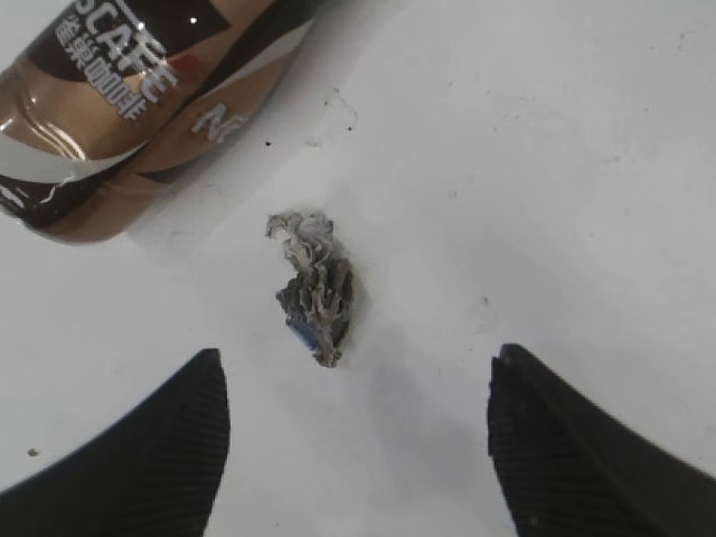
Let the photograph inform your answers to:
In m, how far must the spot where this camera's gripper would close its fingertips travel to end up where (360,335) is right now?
0.077

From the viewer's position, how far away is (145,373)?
21.4 cm

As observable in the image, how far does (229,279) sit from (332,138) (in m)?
0.065

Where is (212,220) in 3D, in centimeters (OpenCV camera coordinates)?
(-5.6, -1.0, 20.7)

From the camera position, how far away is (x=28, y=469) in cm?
22.6

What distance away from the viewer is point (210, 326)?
0.683 ft

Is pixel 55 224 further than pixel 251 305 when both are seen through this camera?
No

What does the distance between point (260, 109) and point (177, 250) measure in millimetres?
62

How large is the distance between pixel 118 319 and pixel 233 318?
0.156ft

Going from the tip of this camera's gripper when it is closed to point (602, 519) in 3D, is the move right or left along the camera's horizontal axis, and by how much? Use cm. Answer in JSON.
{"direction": "right", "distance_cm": 3.1}

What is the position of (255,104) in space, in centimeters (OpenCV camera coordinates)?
(-3.4, -4.6, 17.7)

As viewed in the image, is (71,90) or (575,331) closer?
(71,90)

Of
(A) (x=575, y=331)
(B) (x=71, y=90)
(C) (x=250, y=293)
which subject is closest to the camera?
(B) (x=71, y=90)

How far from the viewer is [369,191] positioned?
19.6 cm

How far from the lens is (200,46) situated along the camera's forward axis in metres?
0.152

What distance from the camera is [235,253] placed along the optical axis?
0.674 feet

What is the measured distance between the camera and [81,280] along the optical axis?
0.713ft

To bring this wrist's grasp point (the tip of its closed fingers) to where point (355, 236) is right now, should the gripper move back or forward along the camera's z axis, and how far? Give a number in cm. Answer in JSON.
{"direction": "forward", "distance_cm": 7.6}

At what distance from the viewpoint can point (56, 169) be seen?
0.511 feet

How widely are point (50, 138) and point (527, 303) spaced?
0.155 metres

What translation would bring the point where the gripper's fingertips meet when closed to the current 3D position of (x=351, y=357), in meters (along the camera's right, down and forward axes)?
(-0.002, 0.015, 0.078)

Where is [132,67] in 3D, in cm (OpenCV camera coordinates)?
(-6.2, -4.9, 15.0)

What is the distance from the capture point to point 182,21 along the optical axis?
0.150 m

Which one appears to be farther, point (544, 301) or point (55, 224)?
point (544, 301)

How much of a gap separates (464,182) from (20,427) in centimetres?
20.2

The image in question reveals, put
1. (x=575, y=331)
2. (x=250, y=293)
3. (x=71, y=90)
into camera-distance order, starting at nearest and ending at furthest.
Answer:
(x=71, y=90), (x=575, y=331), (x=250, y=293)

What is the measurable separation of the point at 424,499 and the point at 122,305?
5.29 inches
